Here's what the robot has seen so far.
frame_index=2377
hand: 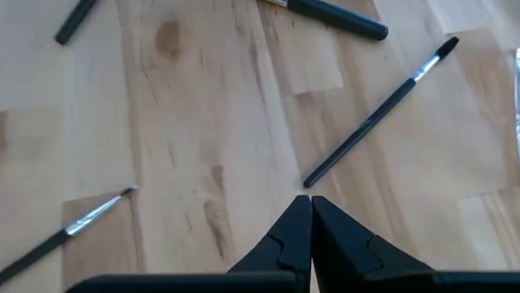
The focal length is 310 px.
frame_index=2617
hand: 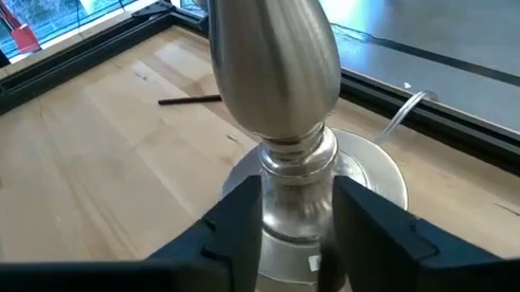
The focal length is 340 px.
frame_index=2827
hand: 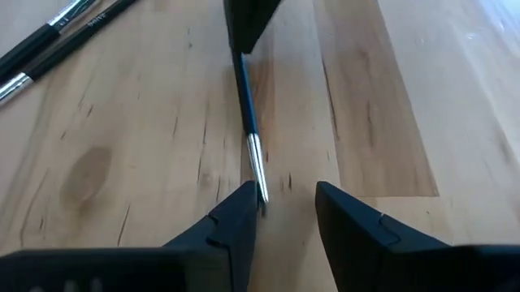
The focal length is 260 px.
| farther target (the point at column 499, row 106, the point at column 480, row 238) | the point at column 499, row 106 |
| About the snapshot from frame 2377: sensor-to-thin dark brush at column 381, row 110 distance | 20 cm |
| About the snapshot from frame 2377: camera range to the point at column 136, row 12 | 23 cm |
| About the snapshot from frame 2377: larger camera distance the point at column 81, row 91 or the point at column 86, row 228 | the point at column 81, row 91 |
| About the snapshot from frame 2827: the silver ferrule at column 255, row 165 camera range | 12 cm |
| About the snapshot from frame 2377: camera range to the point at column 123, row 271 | 16 cm |
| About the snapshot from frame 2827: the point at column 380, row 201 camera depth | 11 cm |
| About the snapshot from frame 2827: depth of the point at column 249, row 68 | 14 cm |
